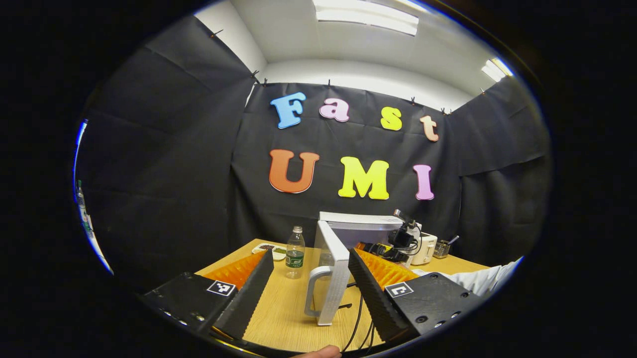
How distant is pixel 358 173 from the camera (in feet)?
3.21

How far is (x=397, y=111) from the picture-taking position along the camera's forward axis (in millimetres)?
1063

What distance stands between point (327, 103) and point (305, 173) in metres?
0.64

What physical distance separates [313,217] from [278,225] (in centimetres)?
21.2

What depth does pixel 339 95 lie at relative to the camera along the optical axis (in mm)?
1076

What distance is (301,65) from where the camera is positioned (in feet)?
4.36

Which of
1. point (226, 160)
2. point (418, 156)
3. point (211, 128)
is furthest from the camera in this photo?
point (418, 156)

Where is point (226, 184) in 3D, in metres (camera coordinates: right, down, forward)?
(-0.517, 0.026, 0.815)

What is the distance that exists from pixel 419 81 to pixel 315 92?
131.2 cm

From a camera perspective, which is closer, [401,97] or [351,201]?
[351,201]

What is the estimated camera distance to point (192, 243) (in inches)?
22.54

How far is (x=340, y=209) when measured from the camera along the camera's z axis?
93.0 cm

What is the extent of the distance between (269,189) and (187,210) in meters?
0.49

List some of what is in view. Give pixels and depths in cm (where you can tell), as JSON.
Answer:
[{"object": "white microwave", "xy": [358, 226]}, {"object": "white sleeve", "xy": [490, 276]}, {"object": "white appliance", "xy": [424, 254], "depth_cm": 49.2}, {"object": "handle", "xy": [313, 294]}, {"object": "water bottle", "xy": [295, 252]}, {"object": "small plate", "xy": [270, 248]}]

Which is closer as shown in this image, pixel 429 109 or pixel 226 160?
pixel 226 160

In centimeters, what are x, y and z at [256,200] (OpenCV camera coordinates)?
(-34.7, 12.8, 87.1)

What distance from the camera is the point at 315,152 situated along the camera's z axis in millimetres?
992

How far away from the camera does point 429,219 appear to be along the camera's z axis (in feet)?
2.87
